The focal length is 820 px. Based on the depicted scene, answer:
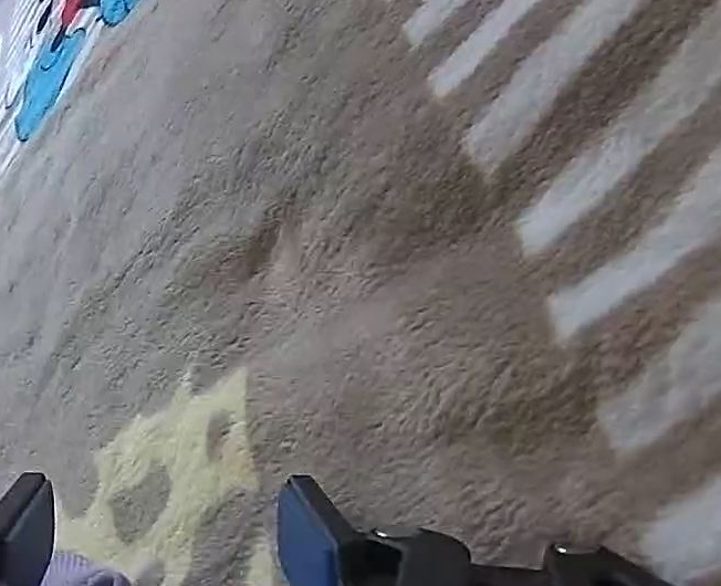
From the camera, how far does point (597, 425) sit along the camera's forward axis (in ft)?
0.395

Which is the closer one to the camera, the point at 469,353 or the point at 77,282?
the point at 469,353

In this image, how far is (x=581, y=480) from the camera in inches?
4.69

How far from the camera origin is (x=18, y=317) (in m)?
0.334

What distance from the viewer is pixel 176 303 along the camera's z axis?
0.233 metres

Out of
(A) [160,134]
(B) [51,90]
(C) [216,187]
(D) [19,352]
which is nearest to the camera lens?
(C) [216,187]

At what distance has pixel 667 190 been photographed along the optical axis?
0.407 ft

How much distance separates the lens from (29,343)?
315 mm

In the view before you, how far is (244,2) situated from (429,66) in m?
0.114

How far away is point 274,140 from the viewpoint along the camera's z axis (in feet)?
0.729

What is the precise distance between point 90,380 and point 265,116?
4.14 inches

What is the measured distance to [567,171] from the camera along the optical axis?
14.1 cm

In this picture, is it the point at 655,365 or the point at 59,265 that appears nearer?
the point at 655,365

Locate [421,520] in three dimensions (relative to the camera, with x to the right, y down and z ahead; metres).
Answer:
(0.012, 0.039, 0.140)

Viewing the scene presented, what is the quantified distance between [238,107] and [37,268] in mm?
145

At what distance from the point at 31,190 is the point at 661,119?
341 mm

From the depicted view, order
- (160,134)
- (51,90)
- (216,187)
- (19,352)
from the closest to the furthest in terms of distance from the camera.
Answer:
(216,187) < (160,134) < (19,352) < (51,90)

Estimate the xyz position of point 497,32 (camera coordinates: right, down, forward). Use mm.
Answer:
(30, -54, 166)

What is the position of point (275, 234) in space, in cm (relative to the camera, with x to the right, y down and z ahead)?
(-2.1, -1.5, 20.7)

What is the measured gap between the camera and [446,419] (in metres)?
0.144

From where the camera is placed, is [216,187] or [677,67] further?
[216,187]

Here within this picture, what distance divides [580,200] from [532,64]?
3.4 cm

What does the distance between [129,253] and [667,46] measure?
0.192 metres
